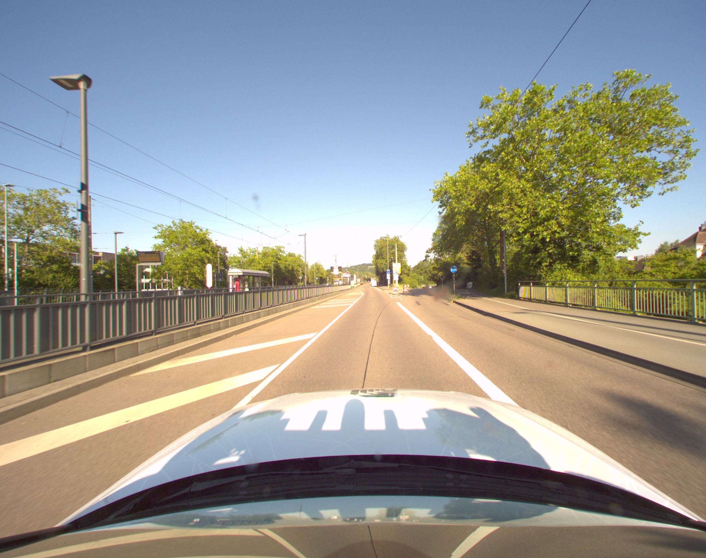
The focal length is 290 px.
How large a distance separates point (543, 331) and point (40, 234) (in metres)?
43.4

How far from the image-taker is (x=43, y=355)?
4.41 meters

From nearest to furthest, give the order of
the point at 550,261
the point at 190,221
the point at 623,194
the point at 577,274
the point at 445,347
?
the point at 445,347 → the point at 623,194 → the point at 577,274 → the point at 550,261 → the point at 190,221

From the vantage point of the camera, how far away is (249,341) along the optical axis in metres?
8.01

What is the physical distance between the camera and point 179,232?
46.0 meters

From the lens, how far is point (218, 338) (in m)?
7.99

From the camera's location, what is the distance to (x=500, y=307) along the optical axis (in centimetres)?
1504

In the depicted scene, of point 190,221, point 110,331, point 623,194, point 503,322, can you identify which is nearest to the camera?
point 110,331

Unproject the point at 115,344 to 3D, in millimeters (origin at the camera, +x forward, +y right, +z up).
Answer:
(5683, -4411, -1216)

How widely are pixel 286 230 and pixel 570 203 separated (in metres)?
24.3

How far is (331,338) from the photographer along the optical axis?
8.05 meters

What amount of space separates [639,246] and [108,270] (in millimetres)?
50184

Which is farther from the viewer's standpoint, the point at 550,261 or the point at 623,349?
the point at 550,261

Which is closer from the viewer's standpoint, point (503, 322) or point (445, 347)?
point (445, 347)

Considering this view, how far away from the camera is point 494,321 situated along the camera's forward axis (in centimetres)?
1167

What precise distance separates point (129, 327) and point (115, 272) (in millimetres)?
40590

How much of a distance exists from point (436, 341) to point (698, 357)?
189 inches

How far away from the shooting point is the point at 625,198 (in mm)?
14301

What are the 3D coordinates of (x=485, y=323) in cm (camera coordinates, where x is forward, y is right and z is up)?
(1071, 509, -167)

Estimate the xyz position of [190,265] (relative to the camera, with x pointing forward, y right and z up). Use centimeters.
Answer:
(4651, -2506, 206)

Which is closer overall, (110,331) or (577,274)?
(110,331)

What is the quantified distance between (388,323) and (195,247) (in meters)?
46.3

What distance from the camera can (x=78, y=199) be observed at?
527 centimetres
